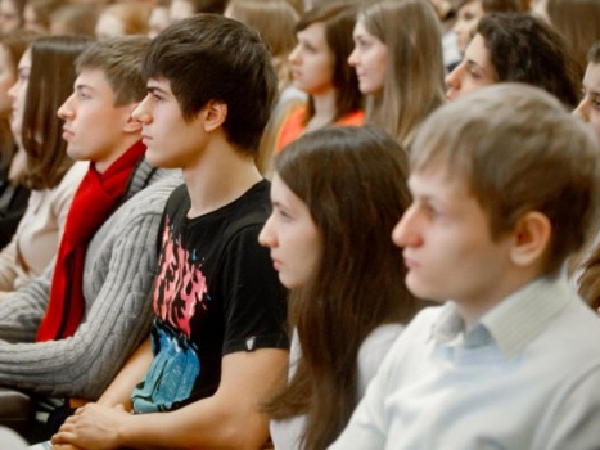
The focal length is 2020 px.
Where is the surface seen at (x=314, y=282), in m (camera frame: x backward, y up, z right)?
(-3.11, -0.09, 0.02)

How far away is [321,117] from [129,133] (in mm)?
2084

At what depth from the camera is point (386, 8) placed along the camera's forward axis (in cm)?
613

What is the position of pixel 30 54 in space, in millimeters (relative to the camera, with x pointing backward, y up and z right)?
(-5553, 469, -743)

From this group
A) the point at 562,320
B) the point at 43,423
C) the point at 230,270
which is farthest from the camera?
the point at 43,423

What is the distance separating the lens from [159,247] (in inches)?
164

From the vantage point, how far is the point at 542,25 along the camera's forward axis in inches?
204

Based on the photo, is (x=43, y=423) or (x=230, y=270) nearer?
(x=230, y=270)

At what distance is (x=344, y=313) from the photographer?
3.06 meters

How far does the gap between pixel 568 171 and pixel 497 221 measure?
10 centimetres

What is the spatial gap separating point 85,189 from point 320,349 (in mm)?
1738

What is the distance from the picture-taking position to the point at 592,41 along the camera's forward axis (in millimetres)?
6532

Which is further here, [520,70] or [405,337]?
[520,70]

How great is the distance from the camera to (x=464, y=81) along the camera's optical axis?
17.6ft

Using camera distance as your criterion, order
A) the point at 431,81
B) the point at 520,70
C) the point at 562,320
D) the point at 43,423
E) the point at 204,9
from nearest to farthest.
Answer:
the point at 562,320
the point at 43,423
the point at 520,70
the point at 431,81
the point at 204,9

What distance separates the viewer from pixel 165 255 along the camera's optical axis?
156 inches

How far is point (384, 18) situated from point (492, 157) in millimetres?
3767

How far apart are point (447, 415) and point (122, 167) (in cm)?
230

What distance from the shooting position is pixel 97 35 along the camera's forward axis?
8.84 meters

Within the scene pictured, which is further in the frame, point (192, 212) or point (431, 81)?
point (431, 81)

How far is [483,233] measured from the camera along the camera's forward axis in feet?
7.93

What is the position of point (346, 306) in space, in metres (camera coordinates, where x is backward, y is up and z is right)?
(-3.07, -0.12, 0.07)

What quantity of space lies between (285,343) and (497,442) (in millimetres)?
1190
